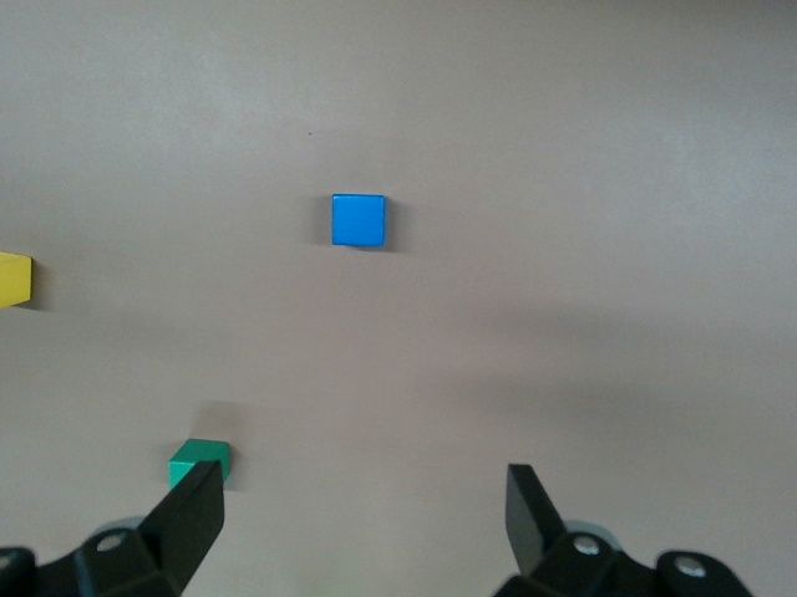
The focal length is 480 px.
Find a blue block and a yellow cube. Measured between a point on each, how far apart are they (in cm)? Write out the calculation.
Blue block: at (358, 214), depth ≈ 46.4 cm
Yellow cube: at (15, 266), depth ≈ 50.8 cm
Offset in the image plane ≈ 37.2 cm
Depth offset = 50.8 − 46.4 = 4.4 cm
Distance = √(offset in the image plane² + depth offset²) = √(37.2² + 4.4²) = 37.5 cm
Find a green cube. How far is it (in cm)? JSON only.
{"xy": [197, 450], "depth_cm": 55.8}
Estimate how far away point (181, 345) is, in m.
0.551
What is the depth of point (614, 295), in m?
0.535
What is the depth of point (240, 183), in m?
0.509
